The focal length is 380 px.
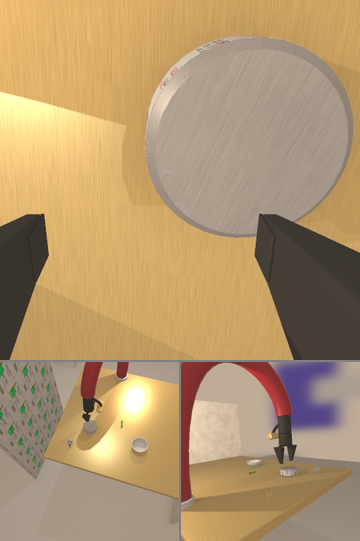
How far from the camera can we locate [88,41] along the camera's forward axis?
16.8 centimetres

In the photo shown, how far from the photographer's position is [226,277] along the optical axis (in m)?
0.220

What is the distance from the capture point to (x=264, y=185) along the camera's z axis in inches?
6.36

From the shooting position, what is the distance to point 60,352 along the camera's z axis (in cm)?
23.3

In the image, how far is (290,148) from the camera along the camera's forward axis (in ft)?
0.514

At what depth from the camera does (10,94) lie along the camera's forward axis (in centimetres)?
17.4

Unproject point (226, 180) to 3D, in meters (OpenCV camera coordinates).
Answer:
(0.019, 0.000, 0.160)

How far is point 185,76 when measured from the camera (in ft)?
0.472

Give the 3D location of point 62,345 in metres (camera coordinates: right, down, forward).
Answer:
(-0.073, 0.102, 0.231)

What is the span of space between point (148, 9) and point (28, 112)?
0.073 metres

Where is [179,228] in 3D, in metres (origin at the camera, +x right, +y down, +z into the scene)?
(-0.001, 0.026, 0.206)

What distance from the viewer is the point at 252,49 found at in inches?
5.57

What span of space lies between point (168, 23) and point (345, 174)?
116 mm

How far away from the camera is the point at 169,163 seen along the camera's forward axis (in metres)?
0.155

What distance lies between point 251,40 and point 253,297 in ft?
0.484

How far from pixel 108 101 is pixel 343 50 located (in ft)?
0.359

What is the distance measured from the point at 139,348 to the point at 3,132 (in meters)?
0.152
